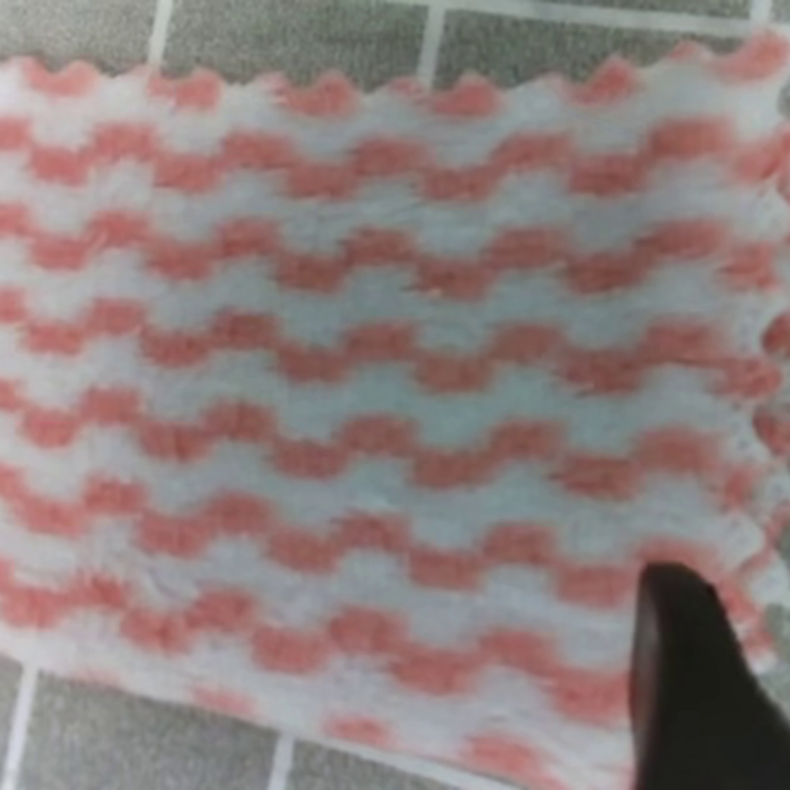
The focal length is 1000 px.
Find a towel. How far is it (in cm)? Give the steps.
Pixel: (325, 394)
Opposite edges: (395, 81), (395, 749)
Apparent span = 749 - 81 = 668 px
Physical span ≈ 10.4 cm
Distance from the camera = focal length × physical span / apparent span = 1000 × 10.4 / 668 = 15.6 cm
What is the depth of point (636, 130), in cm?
14.8
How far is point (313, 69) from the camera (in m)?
0.16
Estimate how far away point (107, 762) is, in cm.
17.1
